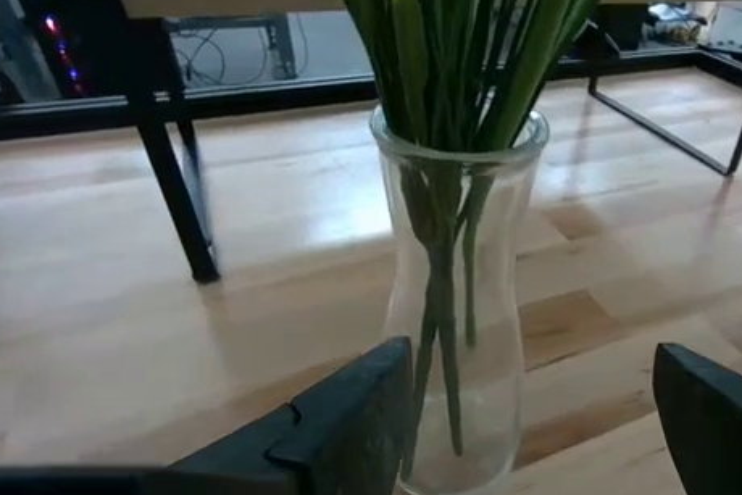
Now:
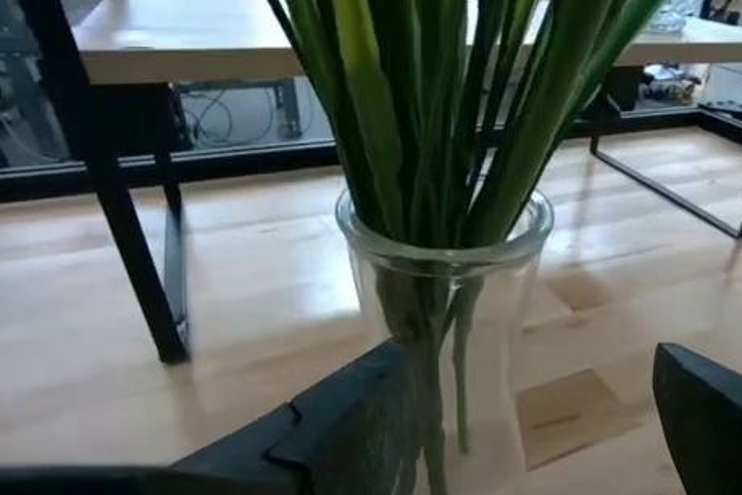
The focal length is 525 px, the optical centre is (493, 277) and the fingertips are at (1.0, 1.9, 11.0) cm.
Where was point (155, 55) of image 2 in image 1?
out of view
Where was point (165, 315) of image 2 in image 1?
[198, 239]
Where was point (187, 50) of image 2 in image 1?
out of view
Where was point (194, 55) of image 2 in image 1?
out of view
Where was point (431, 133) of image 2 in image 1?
[449, 56]
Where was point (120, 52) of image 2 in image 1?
out of view
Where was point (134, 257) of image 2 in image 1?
[171, 185]
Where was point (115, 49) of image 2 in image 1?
out of view
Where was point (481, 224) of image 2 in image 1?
[490, 133]
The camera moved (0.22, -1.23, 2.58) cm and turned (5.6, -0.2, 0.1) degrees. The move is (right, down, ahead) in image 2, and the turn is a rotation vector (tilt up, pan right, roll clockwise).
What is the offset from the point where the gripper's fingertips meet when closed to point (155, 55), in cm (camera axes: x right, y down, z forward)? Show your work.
Match in image 1: out of view, so can't triangulate
Depth by eye ≈ 19.4 cm
Right of the camera ≈ -12.7 cm
Down from the camera ≈ -8.3 cm
Offset = (right, down, depth) - fingertips = (-12.7, -8.3, 19.4) - (1.0, 1.9, 11.0) = (-13.7, -10.2, 8.4) cm
Between the fingers? no
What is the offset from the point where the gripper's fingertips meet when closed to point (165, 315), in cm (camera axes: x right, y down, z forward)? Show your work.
Match in image 1: (198, 239)
Lens distortion: small
Corrected for the turn = (198, 239) rotated by (-5.6, 0.2, -0.1) degrees = (201, 291)
Shift in x = 201 - 165 = 36 px
Pixels from centre = 201 - 493 = -292 px
Depth = (focal length * move right - pixels from centre * move ahead) / shift = (525 * 0.22 - (-292) * 2.58) / 36 = (115.5 - (-753.36)) / 36 = 868.86 / 36 = 24.1 cm
Right of the camera ≈ -15.3 cm
Down from the camera ≈ 1.8 cm
Offset = (right, down, depth) - fingertips = (-15.3, 1.8, 24.1) - (1.0, 1.9, 11.0) = (-16.3, -0.1, 13.1) cm
Between the fingers? no
